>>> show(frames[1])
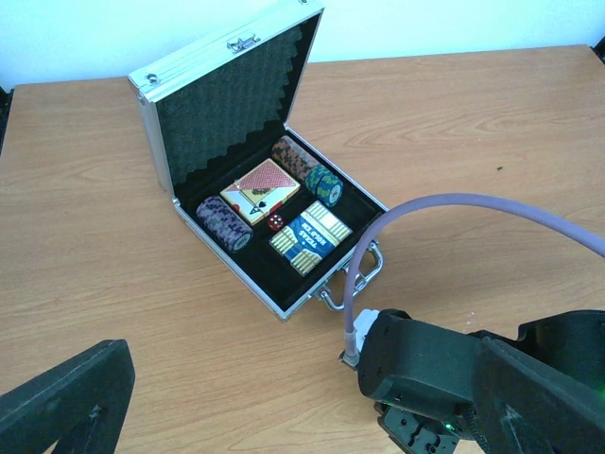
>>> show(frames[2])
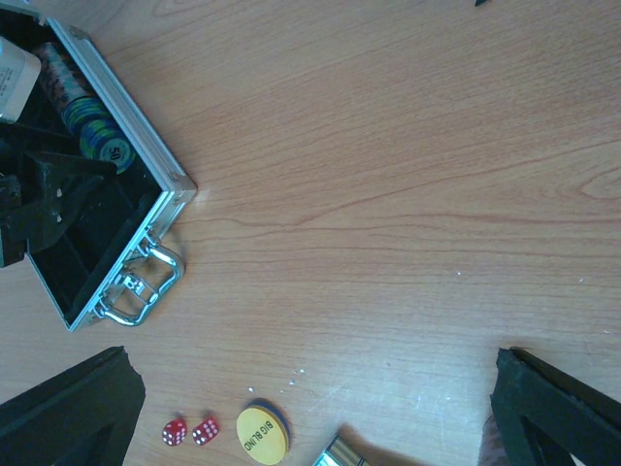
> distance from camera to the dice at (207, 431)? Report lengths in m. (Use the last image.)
0.325
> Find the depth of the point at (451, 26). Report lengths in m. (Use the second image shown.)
0.205
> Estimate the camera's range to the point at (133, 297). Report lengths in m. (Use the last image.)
0.363
